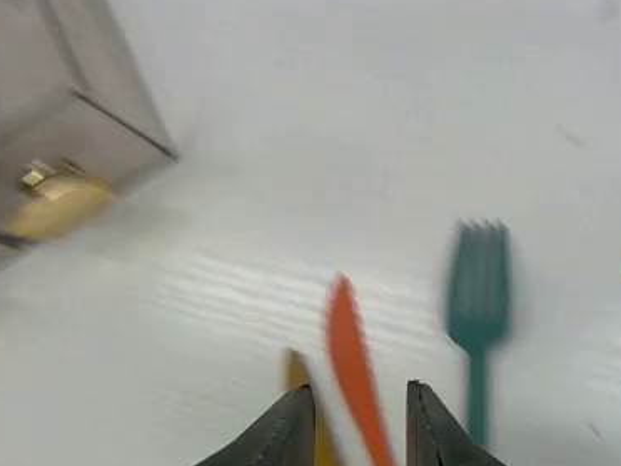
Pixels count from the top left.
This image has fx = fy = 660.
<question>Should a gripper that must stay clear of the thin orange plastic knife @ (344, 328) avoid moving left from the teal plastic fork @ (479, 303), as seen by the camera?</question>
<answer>yes</answer>
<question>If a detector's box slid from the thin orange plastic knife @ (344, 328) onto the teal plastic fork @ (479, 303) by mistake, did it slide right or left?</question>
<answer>right</answer>
